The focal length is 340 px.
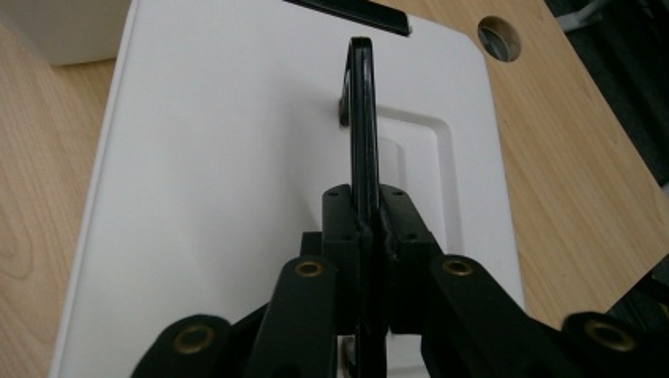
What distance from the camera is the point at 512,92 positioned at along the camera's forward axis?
31.1 cm

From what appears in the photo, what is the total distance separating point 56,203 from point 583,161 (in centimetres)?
41.0

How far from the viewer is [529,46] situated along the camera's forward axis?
0.33 meters

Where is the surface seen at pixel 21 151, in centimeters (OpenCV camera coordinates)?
(-17.9, -2.1, 19.5)

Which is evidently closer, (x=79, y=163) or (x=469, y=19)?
(x=79, y=163)

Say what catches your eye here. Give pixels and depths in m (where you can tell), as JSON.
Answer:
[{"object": "lid", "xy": [227, 158]}, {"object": "thin black handle", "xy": [362, 118], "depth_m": 0.105}]

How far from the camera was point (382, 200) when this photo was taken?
9.8 cm

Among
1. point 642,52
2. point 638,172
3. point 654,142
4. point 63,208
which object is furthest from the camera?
point 642,52

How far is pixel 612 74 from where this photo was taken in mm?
1300

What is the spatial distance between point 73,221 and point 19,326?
0.190ft

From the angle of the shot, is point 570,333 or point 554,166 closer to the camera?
point 570,333

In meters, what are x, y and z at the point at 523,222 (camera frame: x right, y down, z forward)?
(0.155, 0.028, 0.280)

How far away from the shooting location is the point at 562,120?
321 millimetres

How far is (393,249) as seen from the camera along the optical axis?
0.08 meters

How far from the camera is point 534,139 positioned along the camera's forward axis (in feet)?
1.00

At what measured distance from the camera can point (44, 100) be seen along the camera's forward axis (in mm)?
204

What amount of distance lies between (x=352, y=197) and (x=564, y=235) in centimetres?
27.0

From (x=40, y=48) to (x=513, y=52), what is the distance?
0.37 m
